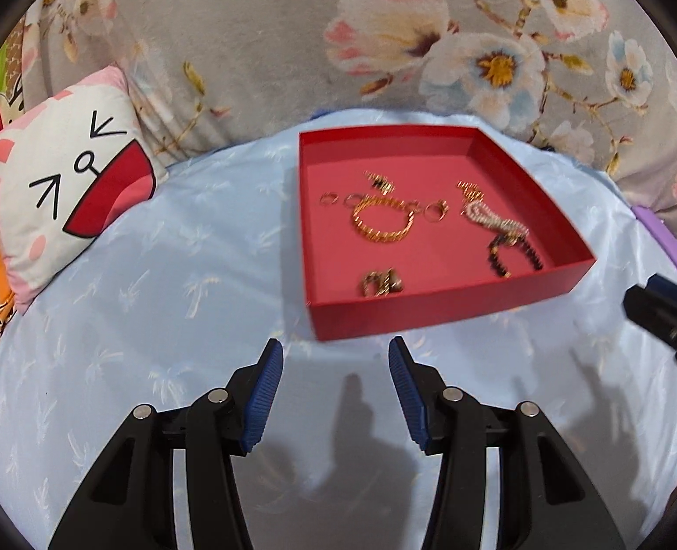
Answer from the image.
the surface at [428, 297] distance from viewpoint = 15 centimetres.
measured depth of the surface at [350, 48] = 28 centimetres.
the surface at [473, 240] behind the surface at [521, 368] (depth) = 8 centimetres.
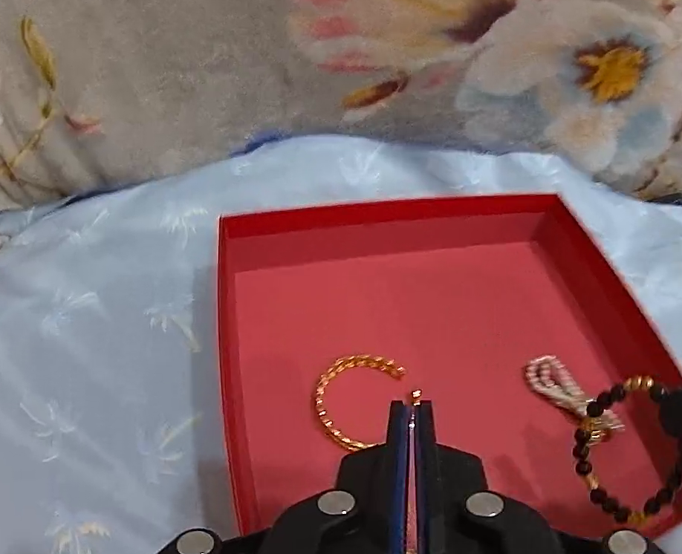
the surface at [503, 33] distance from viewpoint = 29 centimetres.
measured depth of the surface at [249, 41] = 31 centimetres.
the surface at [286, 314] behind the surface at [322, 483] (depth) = 7 centimetres.
